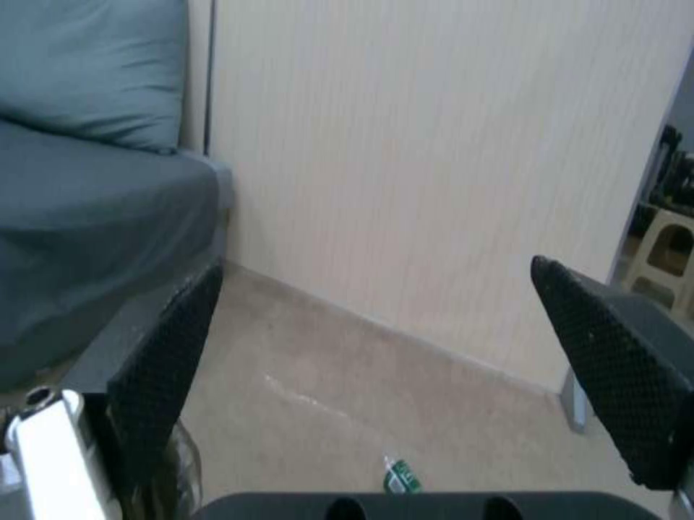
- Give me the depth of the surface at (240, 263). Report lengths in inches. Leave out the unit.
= 52.6
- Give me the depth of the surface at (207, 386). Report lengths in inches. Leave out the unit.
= 31.9
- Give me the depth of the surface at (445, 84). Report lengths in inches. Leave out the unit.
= 38.0
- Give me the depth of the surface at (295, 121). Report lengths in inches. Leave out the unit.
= 44.8
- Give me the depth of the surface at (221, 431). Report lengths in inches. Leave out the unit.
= 28.2
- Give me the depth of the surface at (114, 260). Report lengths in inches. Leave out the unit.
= 30.5
